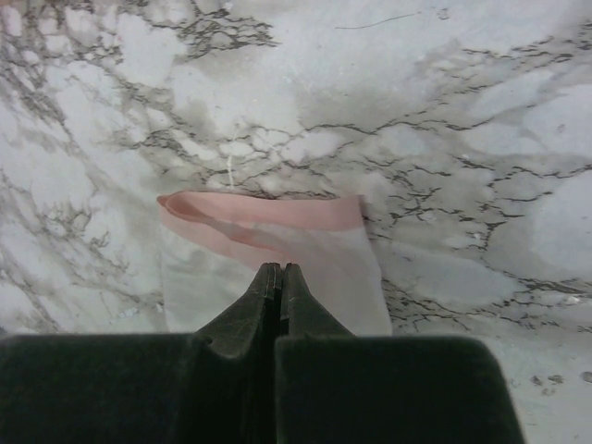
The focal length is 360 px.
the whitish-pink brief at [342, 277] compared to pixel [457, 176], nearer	pixel [457, 176]
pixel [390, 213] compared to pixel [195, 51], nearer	pixel [390, 213]
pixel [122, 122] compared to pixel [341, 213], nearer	pixel [341, 213]
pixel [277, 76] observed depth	189 millimetres
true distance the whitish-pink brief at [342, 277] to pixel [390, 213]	44 millimetres
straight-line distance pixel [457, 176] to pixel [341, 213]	57 millimetres
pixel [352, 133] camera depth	176 millimetres
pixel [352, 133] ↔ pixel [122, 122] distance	174 millimetres
